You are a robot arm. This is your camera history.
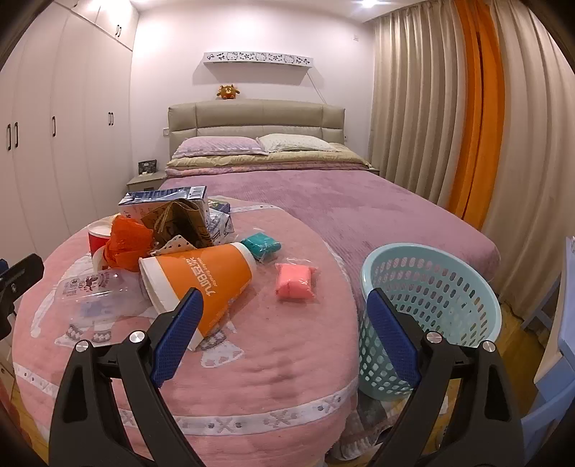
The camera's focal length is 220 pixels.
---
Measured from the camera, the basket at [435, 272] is 0.384m away.
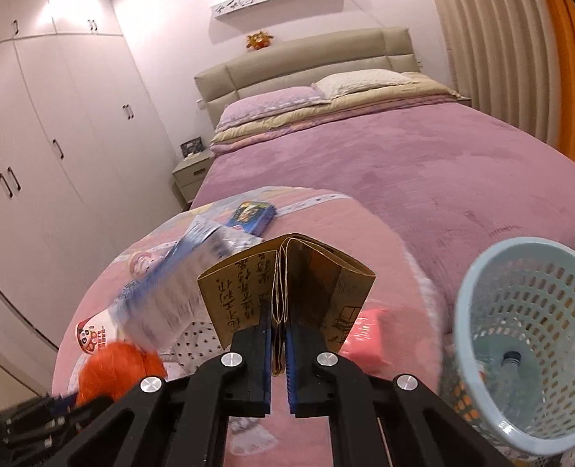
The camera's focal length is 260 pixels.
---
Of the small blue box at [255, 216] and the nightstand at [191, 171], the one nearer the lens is the small blue box.
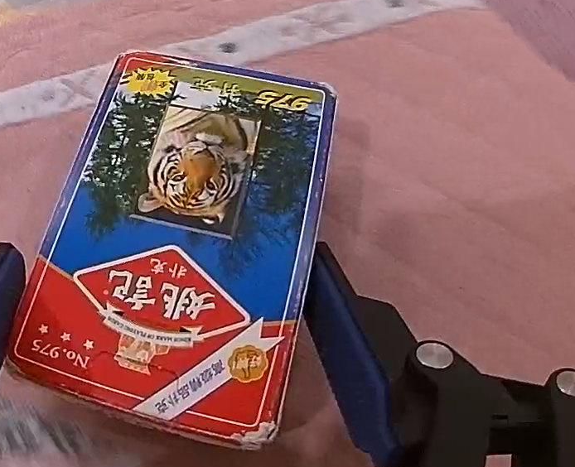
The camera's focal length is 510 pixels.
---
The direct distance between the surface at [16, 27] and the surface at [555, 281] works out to 0.223m.
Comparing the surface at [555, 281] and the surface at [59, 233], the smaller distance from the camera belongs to the surface at [59, 233].
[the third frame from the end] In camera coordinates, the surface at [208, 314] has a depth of 0.198m.
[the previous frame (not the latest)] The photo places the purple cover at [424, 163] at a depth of 0.778m.
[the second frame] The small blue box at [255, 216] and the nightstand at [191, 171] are 1.916m apart.
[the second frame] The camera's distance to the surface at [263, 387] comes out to 0.069m.
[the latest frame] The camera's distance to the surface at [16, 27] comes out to 0.180m.
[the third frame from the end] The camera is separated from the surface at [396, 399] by 0.308m.
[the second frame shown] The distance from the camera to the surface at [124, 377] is 0.142m.
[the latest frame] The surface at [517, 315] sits 0.136m from the camera.
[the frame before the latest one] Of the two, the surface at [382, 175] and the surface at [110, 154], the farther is the surface at [110, 154].
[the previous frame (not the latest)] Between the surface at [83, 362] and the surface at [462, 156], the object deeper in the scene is the surface at [462, 156].
